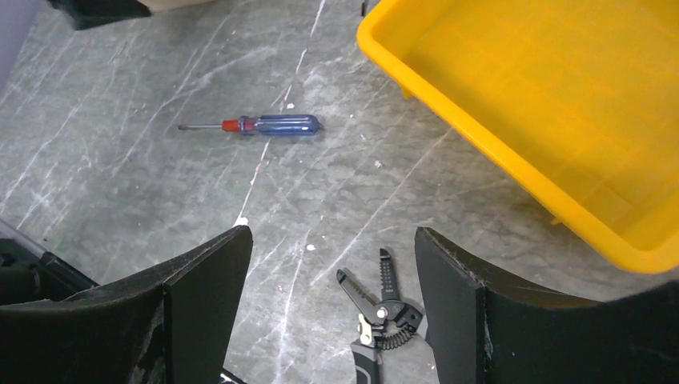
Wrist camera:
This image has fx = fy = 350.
Operator: quick check: the spot at pixel (225, 350) or the spot at pixel (403, 126) closer to cam?
Robot: The spot at pixel (225, 350)
Operator: how much deeper in the frame is the spot at pixel (87, 155) than the spot at pixel (410, 317)
Robot: 175 mm
Operator: What distance is the spot at pixel (603, 118) from the camera at?
Robot: 251 mm
Operator: How far back from the lens is the spot at pixel (611, 149)?
Robot: 246 mm
Operator: Compute the depth of the spot at pixel (522, 257) in camera coordinates.
Robot: 254 mm
Operator: In three-dimensional space, how far apart are the spot at pixel (403, 126) and the spot at pixel (603, 118)?
Robot: 148 mm
